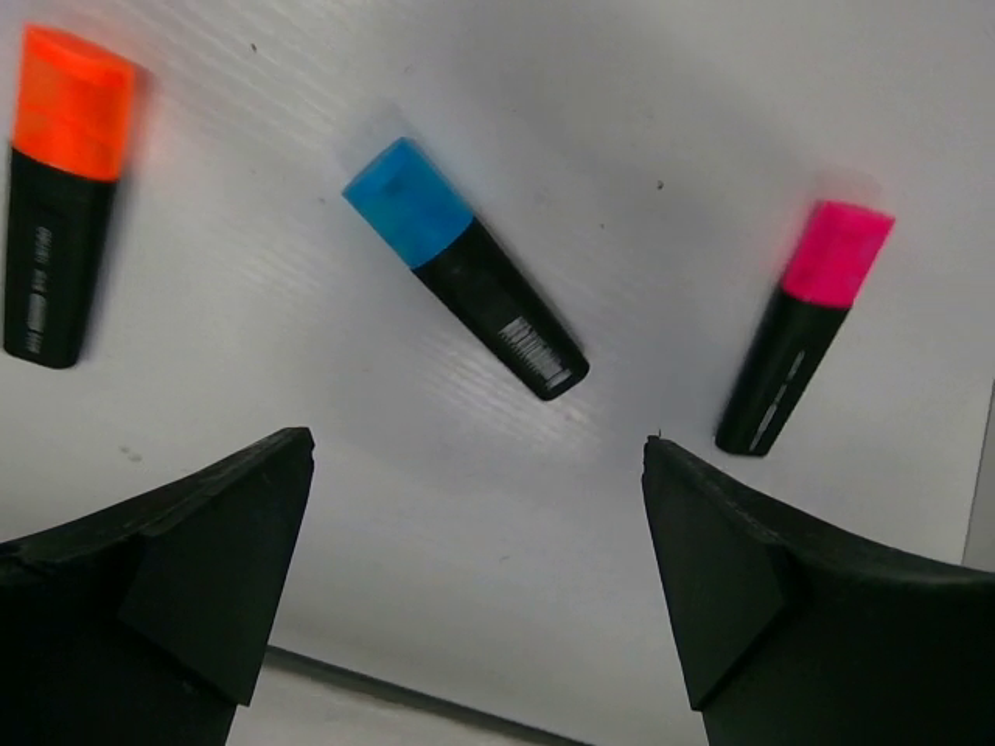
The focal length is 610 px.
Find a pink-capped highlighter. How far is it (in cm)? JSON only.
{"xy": [844, 237], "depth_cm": 20.3}
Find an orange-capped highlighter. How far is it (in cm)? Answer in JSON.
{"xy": [78, 86], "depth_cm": 16.2}
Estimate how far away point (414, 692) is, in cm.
33.7
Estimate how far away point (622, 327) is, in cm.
22.9
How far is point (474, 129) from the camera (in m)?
0.19
